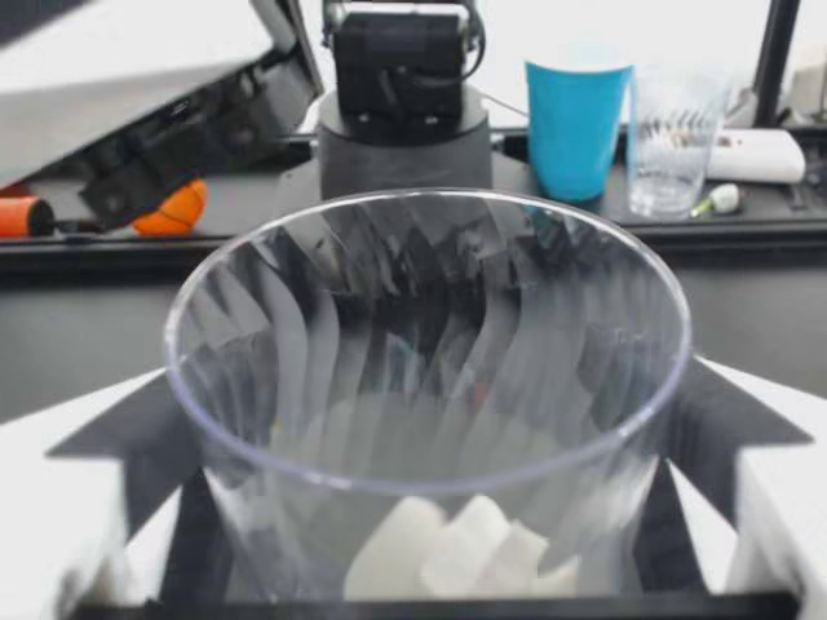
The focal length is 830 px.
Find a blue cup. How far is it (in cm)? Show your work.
Pixel: (575, 103)
Endpoints: (530, 130), (616, 133)
Span in the image = √((616 − 530)² + (133 − 130)²) = 86 px
Real span ≈ 6.6 cm
Distance from the camera = focal length × real span ÷ span in the image = 830 × 6.6 ÷ 86 = 63.7 cm
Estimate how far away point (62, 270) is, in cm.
58.1
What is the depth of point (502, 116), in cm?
75.8
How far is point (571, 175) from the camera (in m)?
0.644
